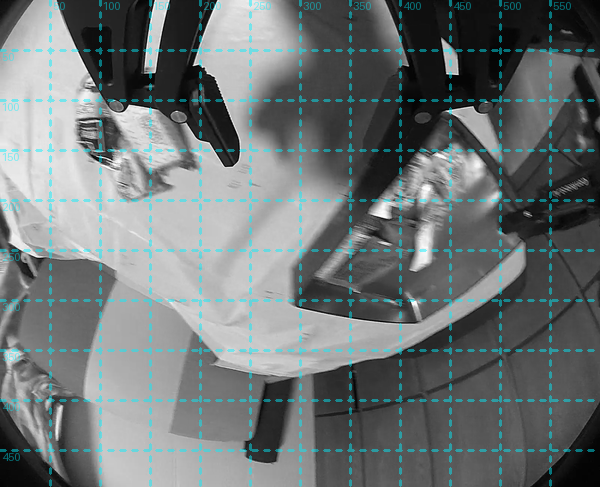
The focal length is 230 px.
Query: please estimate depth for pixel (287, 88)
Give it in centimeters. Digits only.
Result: 16.8
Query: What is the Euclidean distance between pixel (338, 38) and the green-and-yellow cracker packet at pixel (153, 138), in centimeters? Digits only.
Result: 18.1
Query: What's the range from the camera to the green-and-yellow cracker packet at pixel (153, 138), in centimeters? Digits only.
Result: 16.5
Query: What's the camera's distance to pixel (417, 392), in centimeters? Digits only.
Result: 71.7
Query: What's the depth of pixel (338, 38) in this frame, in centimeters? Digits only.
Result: 13.8
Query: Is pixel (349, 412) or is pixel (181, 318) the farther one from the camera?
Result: pixel (349, 412)
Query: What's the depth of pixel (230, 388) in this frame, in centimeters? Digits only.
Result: 75.6
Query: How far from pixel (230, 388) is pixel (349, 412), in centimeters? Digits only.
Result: 67.4
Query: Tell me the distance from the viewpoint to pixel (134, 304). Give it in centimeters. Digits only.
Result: 69.2
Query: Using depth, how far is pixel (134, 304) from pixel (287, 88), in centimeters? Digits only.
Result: 93.6
